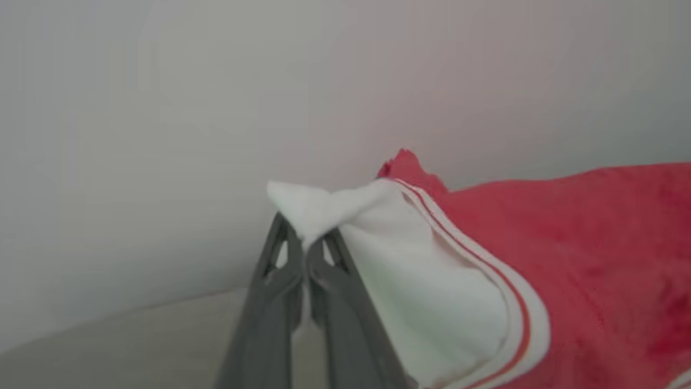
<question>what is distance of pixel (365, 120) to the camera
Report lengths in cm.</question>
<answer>35.6 centimetres.</answer>
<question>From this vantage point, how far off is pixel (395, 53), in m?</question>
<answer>0.335 metres.</answer>
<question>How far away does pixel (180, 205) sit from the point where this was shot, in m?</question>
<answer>0.362 metres.</answer>
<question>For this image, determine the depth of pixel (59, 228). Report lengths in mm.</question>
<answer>359 millimetres.</answer>
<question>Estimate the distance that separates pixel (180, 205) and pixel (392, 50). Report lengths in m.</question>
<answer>0.249 metres.</answer>
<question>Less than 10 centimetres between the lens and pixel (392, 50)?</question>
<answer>No.</answer>
